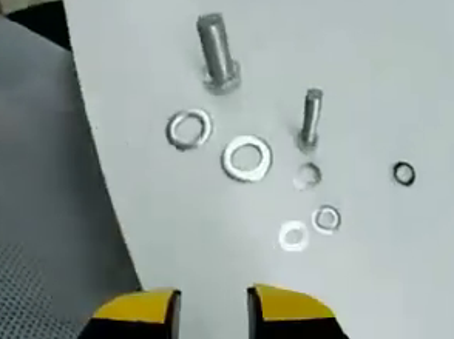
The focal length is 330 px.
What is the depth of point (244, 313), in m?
0.18
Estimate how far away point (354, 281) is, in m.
0.18
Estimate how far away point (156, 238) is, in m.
0.22
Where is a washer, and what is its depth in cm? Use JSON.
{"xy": [246, 140], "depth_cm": 24.0}
